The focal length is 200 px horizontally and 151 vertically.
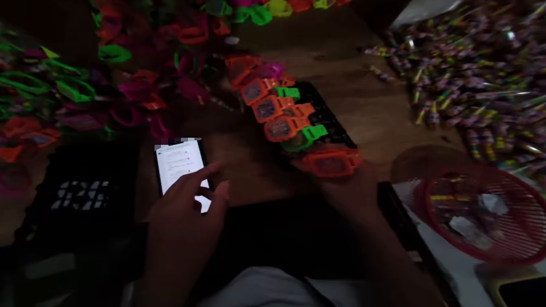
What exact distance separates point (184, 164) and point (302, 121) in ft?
0.64

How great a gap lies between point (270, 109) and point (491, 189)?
0.36m

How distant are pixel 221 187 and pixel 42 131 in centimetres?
35.0

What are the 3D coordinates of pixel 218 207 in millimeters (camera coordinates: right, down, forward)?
(-54, 69, 206)

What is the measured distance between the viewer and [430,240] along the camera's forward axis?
0.30m

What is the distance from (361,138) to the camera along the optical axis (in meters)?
0.32

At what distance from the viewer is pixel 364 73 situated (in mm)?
357

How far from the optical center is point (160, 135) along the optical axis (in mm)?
294

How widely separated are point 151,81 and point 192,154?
188mm

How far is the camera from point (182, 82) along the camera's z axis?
11.74 inches

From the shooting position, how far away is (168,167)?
297mm

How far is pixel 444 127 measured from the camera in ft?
1.09

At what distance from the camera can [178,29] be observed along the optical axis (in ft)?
1.10

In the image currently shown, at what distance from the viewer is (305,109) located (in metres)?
0.22

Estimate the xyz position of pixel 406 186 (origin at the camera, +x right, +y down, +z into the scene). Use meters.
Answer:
(0.192, 0.061, 0.325)

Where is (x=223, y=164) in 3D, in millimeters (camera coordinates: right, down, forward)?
(-75, 21, 307)

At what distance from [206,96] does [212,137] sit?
95mm

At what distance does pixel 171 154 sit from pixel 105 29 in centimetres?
34.7
